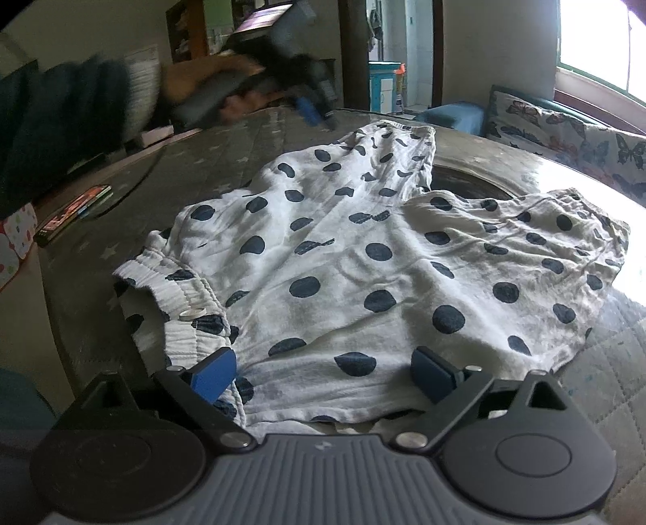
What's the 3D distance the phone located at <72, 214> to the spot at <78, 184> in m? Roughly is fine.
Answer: roughly 3.20 m
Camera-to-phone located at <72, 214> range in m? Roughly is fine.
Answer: roughly 0.35 m
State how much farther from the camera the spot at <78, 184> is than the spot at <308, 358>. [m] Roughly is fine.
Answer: roughly 2.22 m
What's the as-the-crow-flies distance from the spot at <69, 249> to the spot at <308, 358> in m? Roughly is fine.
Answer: roughly 0.36 m
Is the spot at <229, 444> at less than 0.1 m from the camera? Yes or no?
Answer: yes
